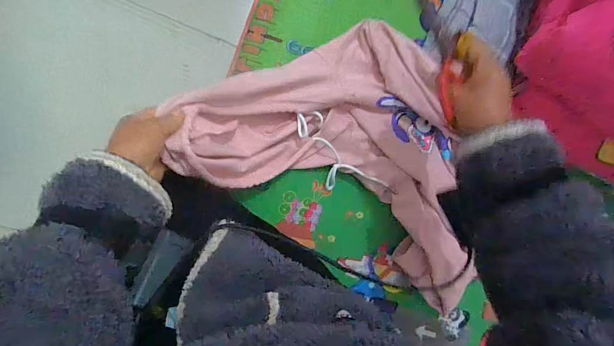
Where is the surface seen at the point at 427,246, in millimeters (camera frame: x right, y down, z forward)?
(180, 110, 517)

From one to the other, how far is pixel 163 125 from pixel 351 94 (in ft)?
0.843

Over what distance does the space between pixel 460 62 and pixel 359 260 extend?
316 mm

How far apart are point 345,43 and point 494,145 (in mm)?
273

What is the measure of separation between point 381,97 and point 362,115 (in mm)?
38

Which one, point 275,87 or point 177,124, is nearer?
point 177,124

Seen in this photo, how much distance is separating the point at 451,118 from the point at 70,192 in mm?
355

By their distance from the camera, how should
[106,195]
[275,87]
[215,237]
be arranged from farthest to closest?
[275,87]
[215,237]
[106,195]

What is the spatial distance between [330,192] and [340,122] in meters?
0.108

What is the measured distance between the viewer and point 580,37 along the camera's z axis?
40.2 cm

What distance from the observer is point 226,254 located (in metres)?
0.378

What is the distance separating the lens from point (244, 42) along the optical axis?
50.8cm

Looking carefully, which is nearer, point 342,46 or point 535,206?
point 535,206

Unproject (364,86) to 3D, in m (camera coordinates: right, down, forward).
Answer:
(0.087, -0.129, 0.517)

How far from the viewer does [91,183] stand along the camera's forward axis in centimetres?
27.8

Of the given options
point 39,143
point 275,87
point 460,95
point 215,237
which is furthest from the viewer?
point 39,143

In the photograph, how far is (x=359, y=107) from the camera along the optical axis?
523mm

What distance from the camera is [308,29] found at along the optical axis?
0.512 meters

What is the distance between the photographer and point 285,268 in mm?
379

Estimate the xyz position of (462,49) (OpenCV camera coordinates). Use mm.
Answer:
(166, -131, 367)

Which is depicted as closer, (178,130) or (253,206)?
(178,130)

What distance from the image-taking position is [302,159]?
19.73 inches

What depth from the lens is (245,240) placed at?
39.2 centimetres
